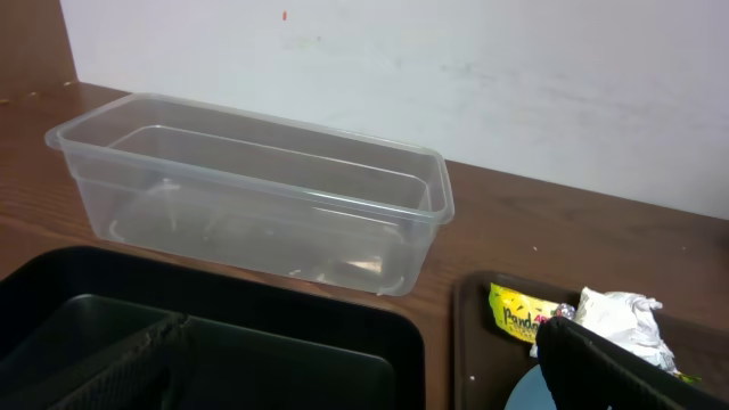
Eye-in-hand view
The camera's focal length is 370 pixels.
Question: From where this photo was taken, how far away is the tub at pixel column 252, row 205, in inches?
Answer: 11.2 in

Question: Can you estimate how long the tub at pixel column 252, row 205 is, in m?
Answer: 0.287 m

